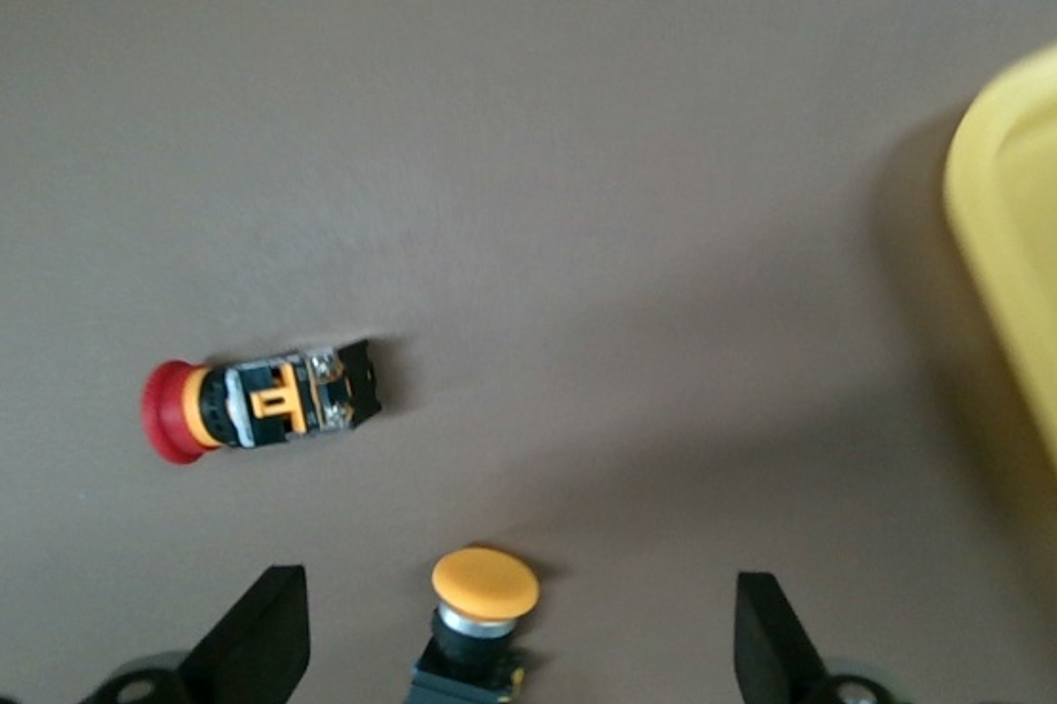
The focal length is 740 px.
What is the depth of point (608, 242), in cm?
27.6
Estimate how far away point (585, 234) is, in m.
0.277
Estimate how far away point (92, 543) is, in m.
0.302
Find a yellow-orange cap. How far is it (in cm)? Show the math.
Pixel: (486, 585)
Endpoints: (433, 584), (538, 584)
Size in pixels = 538 − 433 = 105 px
Physical size ≈ 3.8 cm
Distance from the camera = focal length × physical size ÷ size in pixels = 740 × 3.8 ÷ 105 = 26.8 cm
